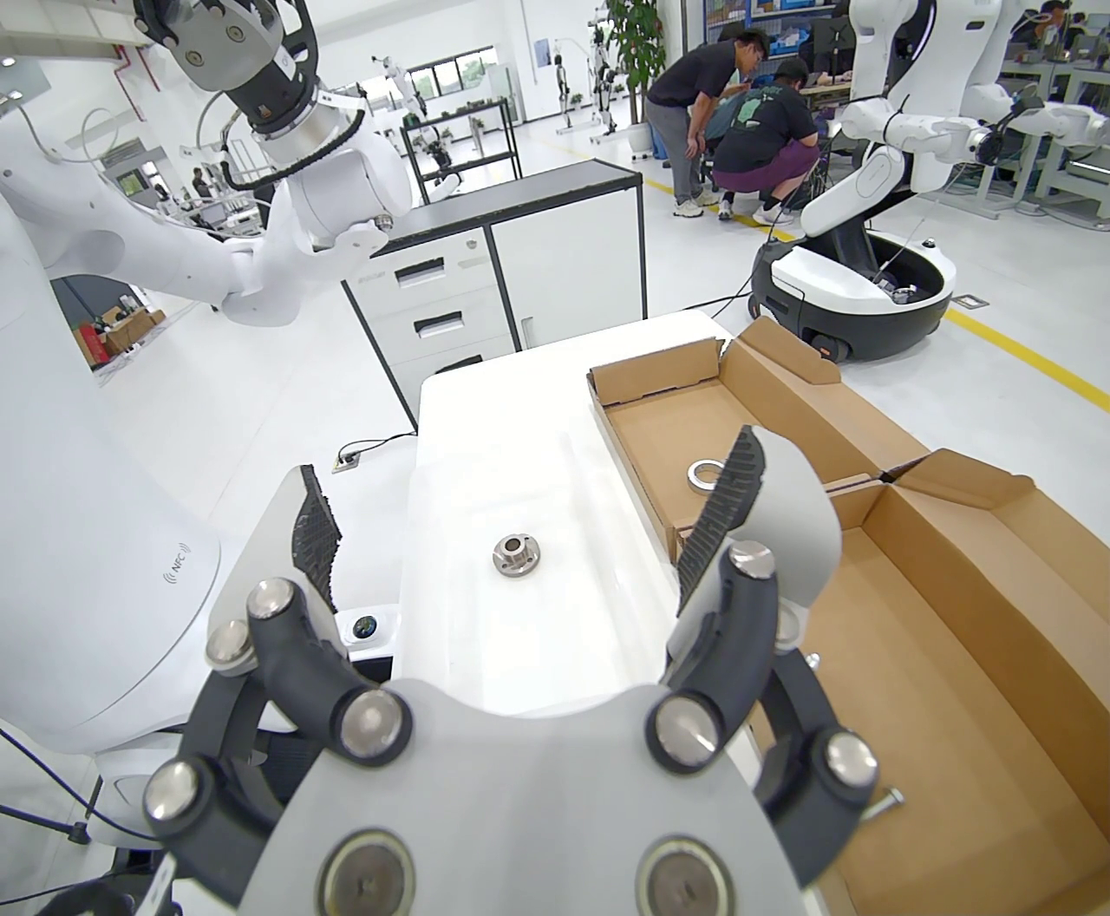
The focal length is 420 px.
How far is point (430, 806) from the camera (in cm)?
5.0
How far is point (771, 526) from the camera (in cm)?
8.0
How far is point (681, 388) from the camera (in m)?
0.67
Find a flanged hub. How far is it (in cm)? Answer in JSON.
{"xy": [518, 556], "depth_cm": 46.9}
